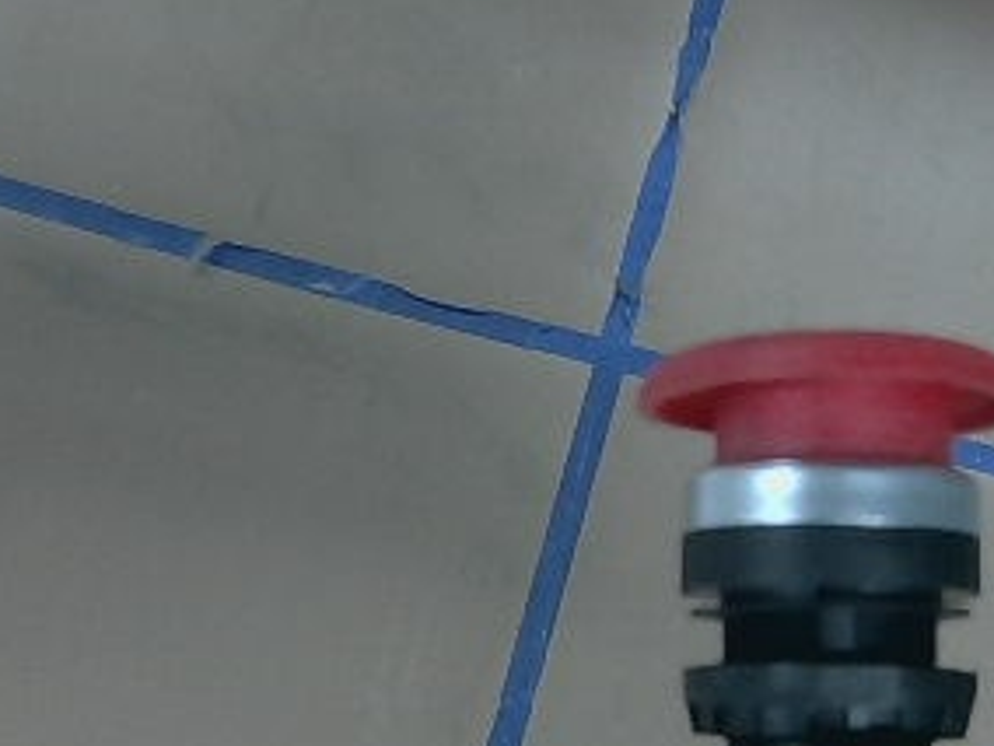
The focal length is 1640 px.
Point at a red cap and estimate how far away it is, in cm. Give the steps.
Pixel: (848, 397)
Endpoints: (833, 458), (835, 329)
Span in pixels = √((835 - 833)² + (458 - 329)²) = 129 px
Physical span ≈ 1.2 cm
Distance from the camera = focal length × physical span / span in pixels = 1640 × 1.2 / 129 = 15.3 cm
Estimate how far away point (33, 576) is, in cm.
46.6
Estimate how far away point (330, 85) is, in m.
0.510
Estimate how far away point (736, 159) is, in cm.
52.2
